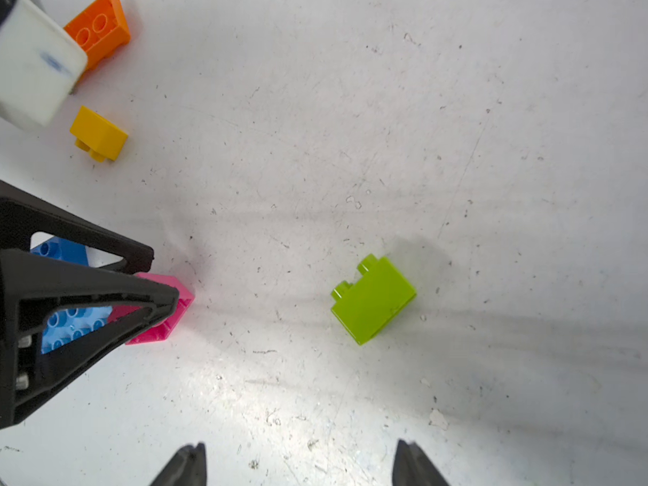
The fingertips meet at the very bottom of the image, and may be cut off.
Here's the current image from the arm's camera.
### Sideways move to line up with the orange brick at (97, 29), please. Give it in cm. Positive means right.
-14.3

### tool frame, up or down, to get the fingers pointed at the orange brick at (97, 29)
up

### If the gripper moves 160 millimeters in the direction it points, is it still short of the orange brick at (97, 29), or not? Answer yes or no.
yes

